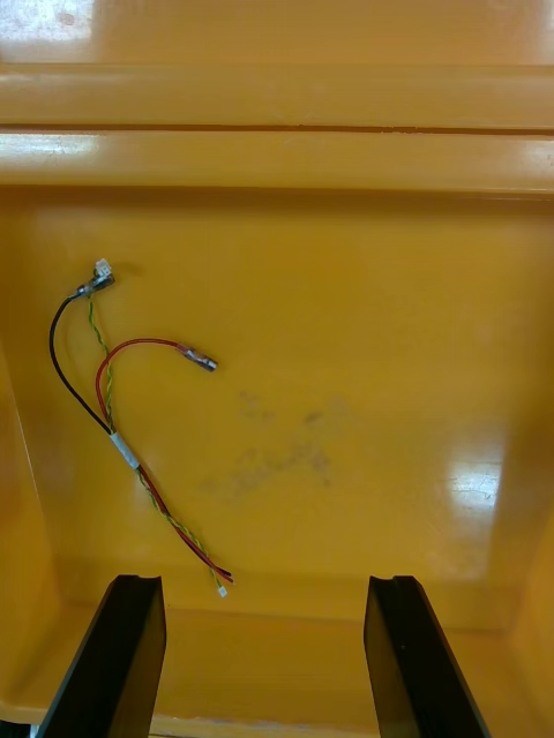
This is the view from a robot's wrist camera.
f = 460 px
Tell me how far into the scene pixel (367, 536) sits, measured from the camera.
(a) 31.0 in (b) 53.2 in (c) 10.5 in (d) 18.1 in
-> c
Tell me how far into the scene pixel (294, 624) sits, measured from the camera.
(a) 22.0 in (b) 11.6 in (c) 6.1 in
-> b
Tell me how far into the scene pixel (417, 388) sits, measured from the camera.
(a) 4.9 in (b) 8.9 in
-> b
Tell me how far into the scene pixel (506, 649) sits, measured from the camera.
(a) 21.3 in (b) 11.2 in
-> b
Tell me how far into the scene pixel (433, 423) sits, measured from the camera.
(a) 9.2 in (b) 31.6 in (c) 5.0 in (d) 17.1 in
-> a
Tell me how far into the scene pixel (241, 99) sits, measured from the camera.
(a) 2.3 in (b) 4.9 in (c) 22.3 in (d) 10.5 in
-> b
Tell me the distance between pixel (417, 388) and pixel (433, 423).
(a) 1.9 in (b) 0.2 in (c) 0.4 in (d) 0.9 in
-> d
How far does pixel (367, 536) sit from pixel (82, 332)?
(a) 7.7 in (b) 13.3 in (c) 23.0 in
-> a
